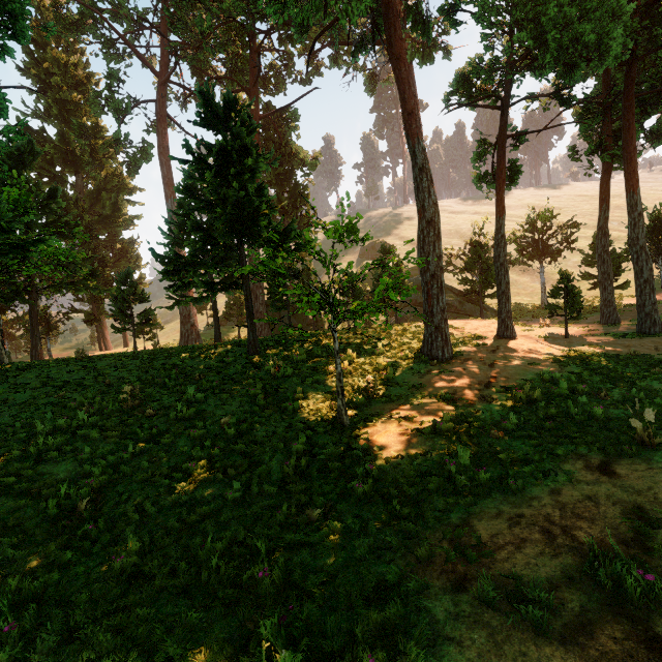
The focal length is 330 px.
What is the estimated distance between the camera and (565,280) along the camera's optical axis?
1728 cm

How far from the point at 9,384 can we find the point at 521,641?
18355 millimetres

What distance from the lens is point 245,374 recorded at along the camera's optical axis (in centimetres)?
1218

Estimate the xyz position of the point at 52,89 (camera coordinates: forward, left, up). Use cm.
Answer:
(3519, 2963, 2568)

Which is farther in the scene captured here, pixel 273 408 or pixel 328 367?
pixel 328 367

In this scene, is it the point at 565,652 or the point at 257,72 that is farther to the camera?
the point at 257,72

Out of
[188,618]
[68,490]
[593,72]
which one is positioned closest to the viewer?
[188,618]

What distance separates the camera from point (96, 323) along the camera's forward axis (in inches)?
1384

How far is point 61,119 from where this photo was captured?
36688mm

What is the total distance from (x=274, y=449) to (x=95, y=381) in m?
10.7

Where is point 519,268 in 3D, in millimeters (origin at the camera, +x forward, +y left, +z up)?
(42281, -24114, 7994)

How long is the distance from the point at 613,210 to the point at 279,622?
77385 millimetres

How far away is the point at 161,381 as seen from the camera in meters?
12.9

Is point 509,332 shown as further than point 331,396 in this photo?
Yes

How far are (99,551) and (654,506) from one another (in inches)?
329

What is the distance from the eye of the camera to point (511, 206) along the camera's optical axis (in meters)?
70.1

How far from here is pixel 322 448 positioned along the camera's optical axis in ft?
24.7

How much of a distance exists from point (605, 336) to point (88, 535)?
23.1 meters

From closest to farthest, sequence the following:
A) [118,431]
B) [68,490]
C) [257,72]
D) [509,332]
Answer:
[68,490] < [118,431] < [509,332] < [257,72]

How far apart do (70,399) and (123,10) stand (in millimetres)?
39878

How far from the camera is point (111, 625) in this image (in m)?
3.87

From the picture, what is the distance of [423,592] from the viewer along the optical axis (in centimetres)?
387

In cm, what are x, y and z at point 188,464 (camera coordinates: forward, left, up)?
(711, 305, -288)
